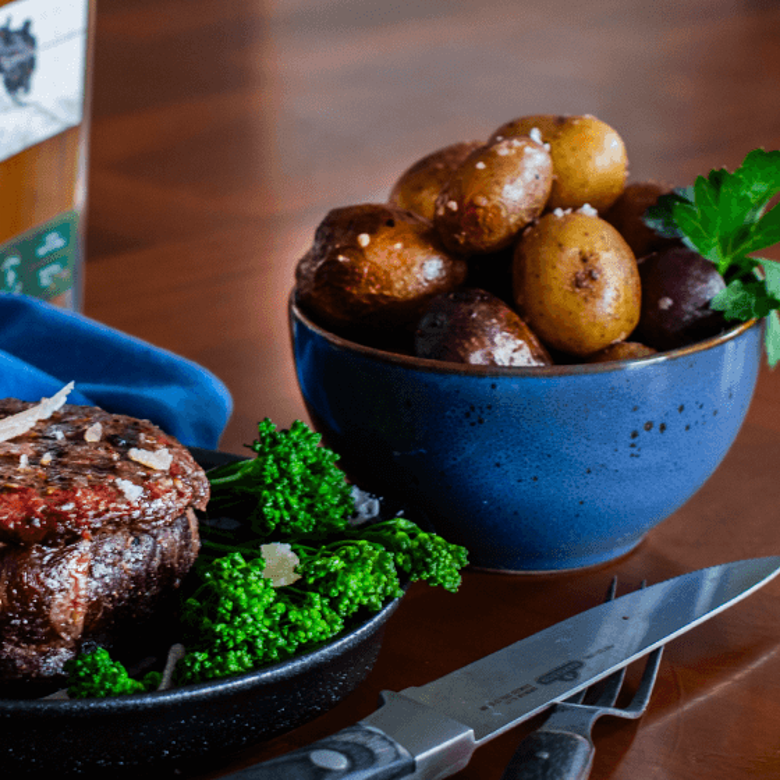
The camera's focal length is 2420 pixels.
<question>How far off is the bowl of potatoes at column 520, row 350 from whoever took this picture in millimetres?</question>
<answer>Close to 576 millimetres.</answer>
<question>Give the 3D distance separating the green vegetable garnish at column 287, row 529 and the blue ceramic bowl at column 531, row 439. Give it in millimetres.</question>
<answer>I'd say 63 millimetres.</answer>
<question>Range to the blue ceramic bowl at column 531, row 439 in millimetres?</question>
<answer>The depth is 576 millimetres.</answer>
<question>distance from the bowl of potatoes at column 520, row 350 to the parsley sprig at column 747, row 231 in millimetres?</question>
<answer>About 69 millimetres.</answer>
<question>Can you tell how far the parsley sprig at column 747, row 231 is from the camera in millimetres?</question>
<answer>Looks like 596 millimetres.</answer>
<question>What's the depth of the green vegetable garnish at column 287, row 529 in this frame in millimetres?</question>
<answer>566 millimetres from the camera.</answer>
<question>Given the spot at pixel column 596, row 451 and the spot at pixel column 48, row 279, return the one closer to the camera.</question>
<answer>The spot at pixel column 596, row 451.</answer>
